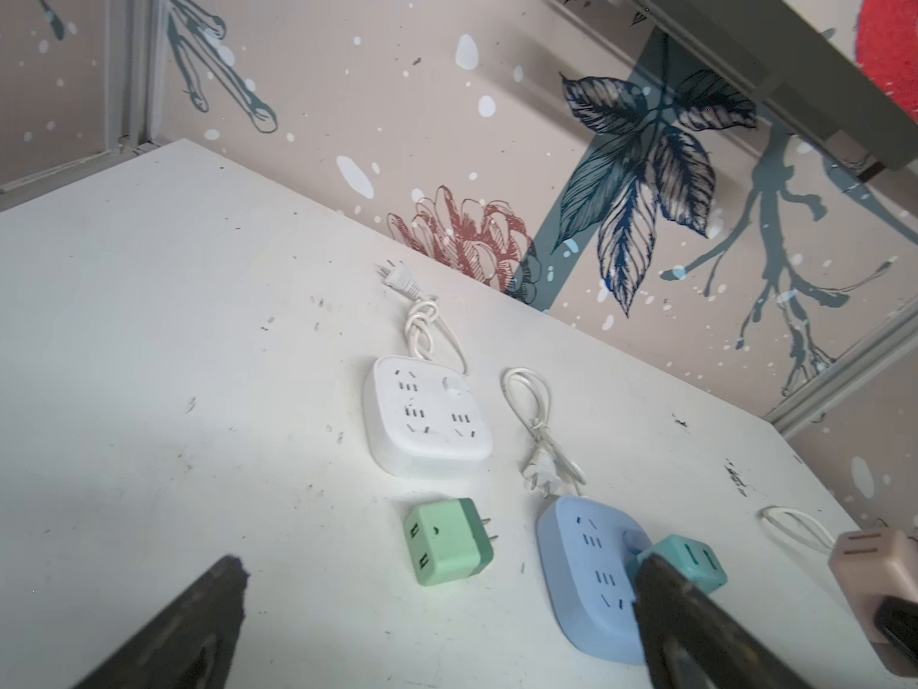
**Question:** Would nudging the blue socket block near (591, 538) leftward in the camera's view give it more room from the green plug near (449, 545)?
**Answer:** no

**Question:** Pushing the white socket block near (426, 424) over toward the blue socket block near (591, 538): right or left, camera view?
**Answer:** right

**Question:** Using screen coordinates where y increases downward, is the dy needed to move a cursor from the green plug near (449, 545) to the white socket block near (426, 424) negative or positive?
**Answer:** negative

